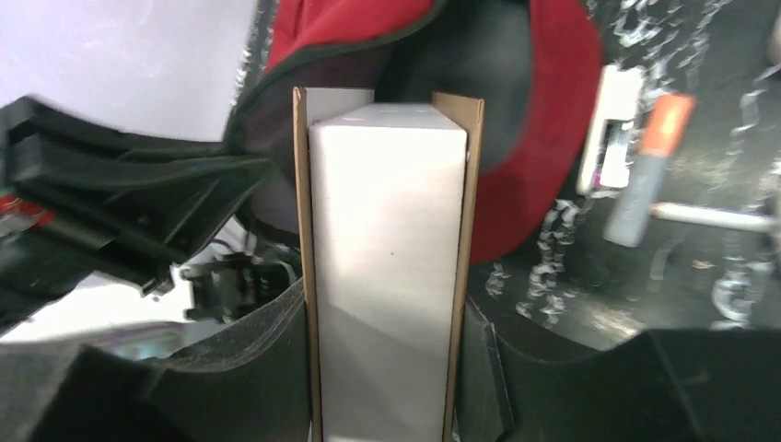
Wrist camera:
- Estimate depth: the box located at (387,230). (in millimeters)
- The camera is 101 mm from the box located at (387,230).
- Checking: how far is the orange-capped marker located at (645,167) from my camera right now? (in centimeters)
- Roughly 30.6 cm.
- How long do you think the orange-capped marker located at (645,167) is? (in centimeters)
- 12.1 cm or so.
